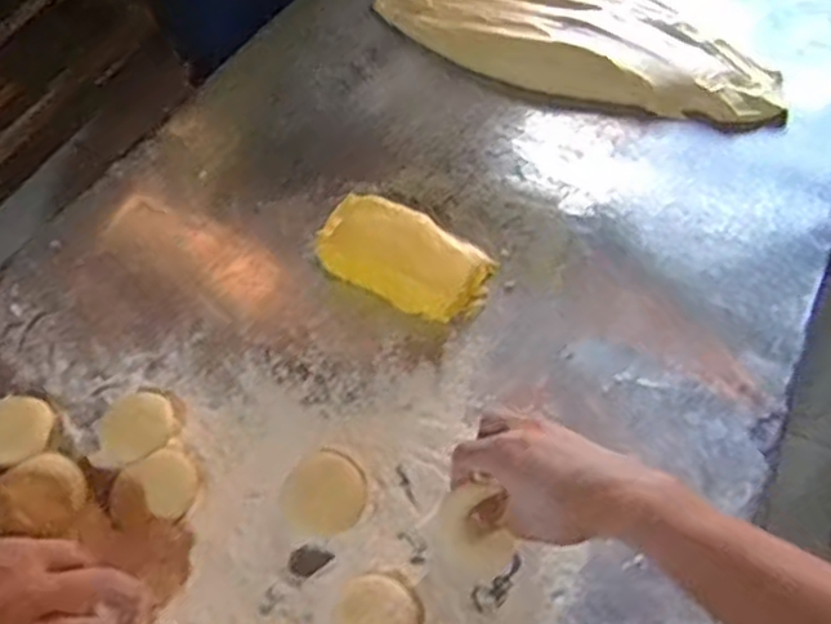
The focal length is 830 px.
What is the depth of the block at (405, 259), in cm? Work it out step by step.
Opposite edges: (327, 218), (481, 299)
Physical span ≈ 15.3 cm
Apparent span = sqrt((481 - 327)^2 + (299 - 218)^2) = 174 px
Distance = focal length * physical span / apparent span = 830 * 15.3 / 174 = 73.0 cm
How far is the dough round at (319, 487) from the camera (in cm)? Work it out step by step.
Opposite edges: (281, 492), (369, 492)
Physical span ≈ 6.5 cm
Apparent span = 369 - 281 = 88 px
Distance = focal length * physical span / apparent span = 830 * 6.5 / 88 = 61.3 cm
